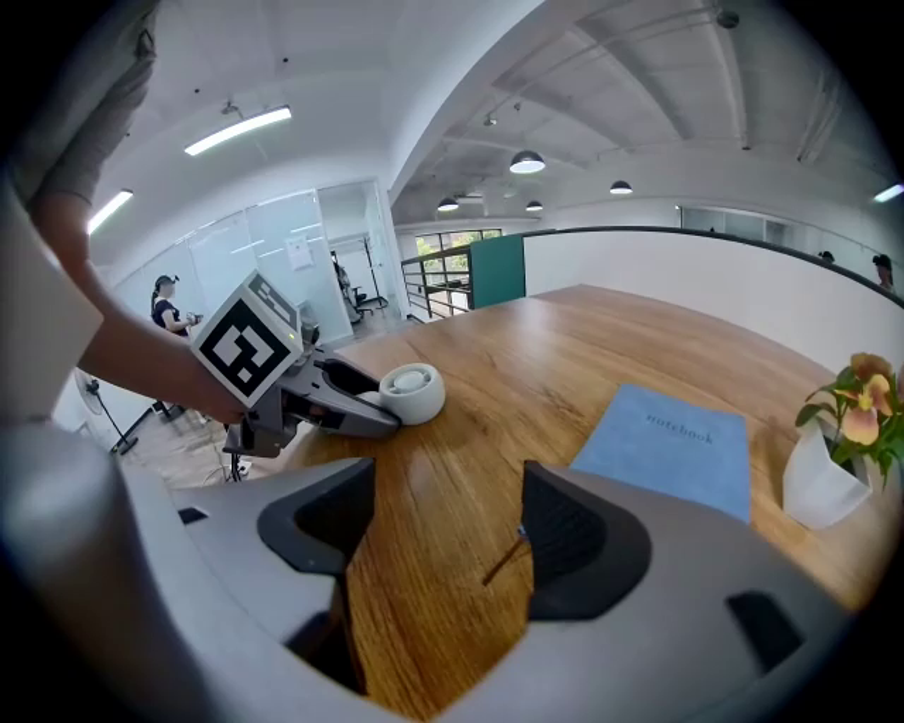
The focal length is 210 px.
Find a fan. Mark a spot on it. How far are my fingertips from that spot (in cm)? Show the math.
Where the fingertips would meet: at (440, 455), depth ≈ 10.7 cm
Fan: at (411, 390), depth ≈ 21.8 cm
Forward = object depth − fingertip depth = 21.8 − 10.7 = 11.1 cm
Right of the fingertips ≈ -3.7 cm
Down from the fingertips ≈ -1.7 cm
Total distance = √(forward² + right² + down²) = √(11.1² + (-3.7)² + (-1.7)²) = 11.8 cm
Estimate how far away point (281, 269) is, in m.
2.566
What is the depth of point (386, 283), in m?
4.093
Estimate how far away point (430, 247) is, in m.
5.018
